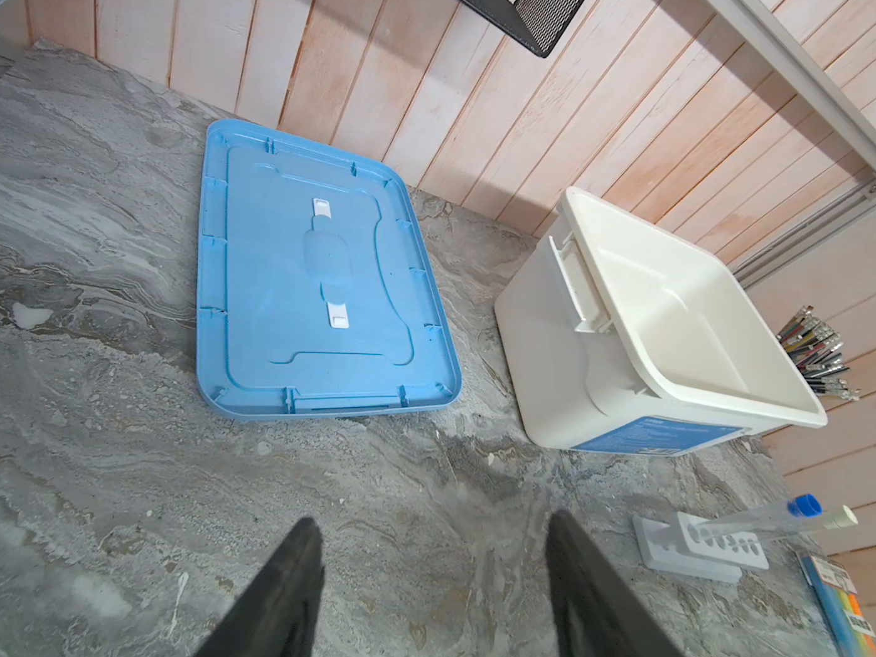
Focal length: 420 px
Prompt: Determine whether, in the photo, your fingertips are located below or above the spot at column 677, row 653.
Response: Above

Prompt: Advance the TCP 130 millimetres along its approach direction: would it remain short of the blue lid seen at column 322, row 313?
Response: Yes

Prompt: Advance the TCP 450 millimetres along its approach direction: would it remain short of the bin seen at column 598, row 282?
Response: No

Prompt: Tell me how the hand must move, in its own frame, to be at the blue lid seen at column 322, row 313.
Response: 0.102 metres to the left; 0.109 metres down; 0.297 metres forward

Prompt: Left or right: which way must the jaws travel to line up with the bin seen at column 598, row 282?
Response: Right

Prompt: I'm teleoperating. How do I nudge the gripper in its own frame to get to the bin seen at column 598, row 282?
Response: 0.152 metres to the right; 0.071 metres down; 0.279 metres forward

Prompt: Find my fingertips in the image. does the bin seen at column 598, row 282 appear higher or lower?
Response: Higher

